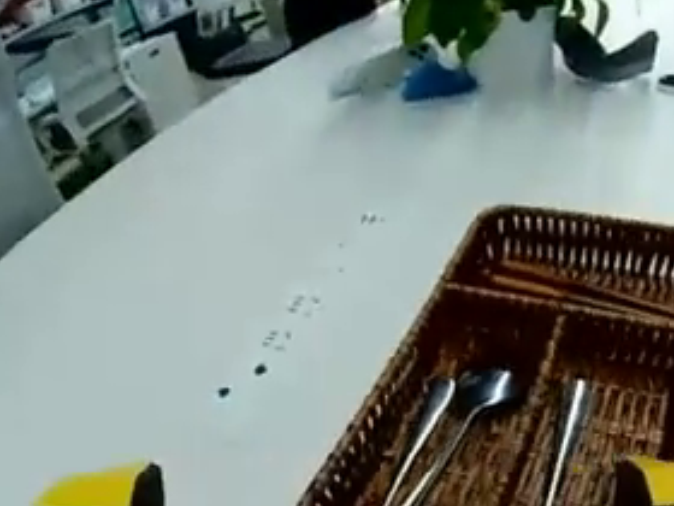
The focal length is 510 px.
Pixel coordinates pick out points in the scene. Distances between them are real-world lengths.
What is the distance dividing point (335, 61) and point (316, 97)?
230 mm

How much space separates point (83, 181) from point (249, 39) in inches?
49.91

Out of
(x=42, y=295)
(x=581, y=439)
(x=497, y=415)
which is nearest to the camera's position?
(x=581, y=439)

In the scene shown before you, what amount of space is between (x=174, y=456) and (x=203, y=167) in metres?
0.502

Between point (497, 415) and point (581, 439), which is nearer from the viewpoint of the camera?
point (581, 439)

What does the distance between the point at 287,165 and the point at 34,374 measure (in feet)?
1.347

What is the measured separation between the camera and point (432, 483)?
0.258 m

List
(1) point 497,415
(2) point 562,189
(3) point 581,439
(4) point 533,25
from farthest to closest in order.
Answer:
(4) point 533,25, (2) point 562,189, (1) point 497,415, (3) point 581,439

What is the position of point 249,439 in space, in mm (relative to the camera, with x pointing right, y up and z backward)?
(-62, -128, -327)

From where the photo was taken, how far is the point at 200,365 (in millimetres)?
399

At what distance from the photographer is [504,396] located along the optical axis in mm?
284

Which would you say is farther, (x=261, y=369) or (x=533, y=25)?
(x=533, y=25)

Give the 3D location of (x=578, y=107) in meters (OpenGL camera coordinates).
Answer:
(0.327, 0.200, -0.612)

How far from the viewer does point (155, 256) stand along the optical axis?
561 mm

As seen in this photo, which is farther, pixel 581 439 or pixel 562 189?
pixel 562 189

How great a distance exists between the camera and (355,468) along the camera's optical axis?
257 millimetres

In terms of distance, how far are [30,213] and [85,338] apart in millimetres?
779

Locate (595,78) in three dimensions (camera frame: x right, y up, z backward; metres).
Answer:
(0.387, 0.265, -0.657)

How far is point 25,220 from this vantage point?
104.4 cm

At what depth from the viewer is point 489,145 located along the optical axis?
1.886 ft

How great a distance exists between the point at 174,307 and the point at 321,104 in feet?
1.628

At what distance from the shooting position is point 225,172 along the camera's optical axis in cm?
70.6

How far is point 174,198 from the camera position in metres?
0.676
